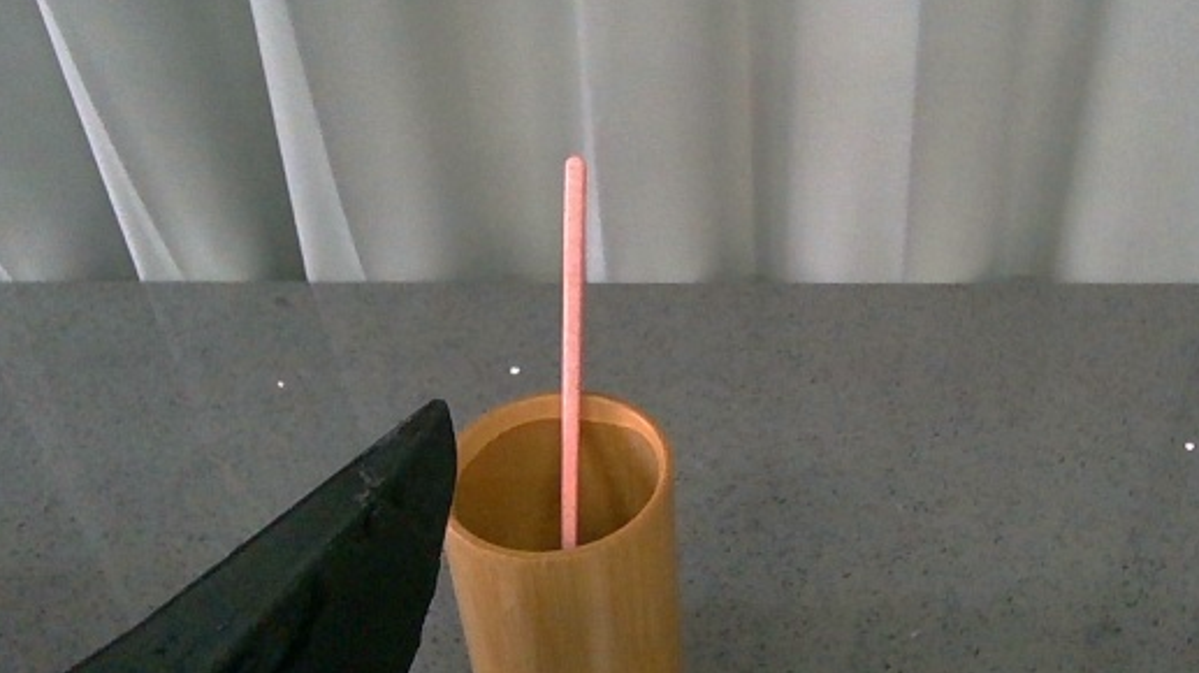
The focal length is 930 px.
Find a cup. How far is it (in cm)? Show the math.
Location: (571, 627)
Edge pixels: (455, 585), (675, 574)
Apparent span = sqrt((675 - 455)^2 + (585 - 574)^2) = 220 px
True span ≈ 7.5 cm
Distance = focal length * true span / apparent span = 930 * 7.5 / 220 = 31.7 cm
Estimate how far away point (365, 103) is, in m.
0.588
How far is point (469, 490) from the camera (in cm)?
33.0
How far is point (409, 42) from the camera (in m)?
0.580
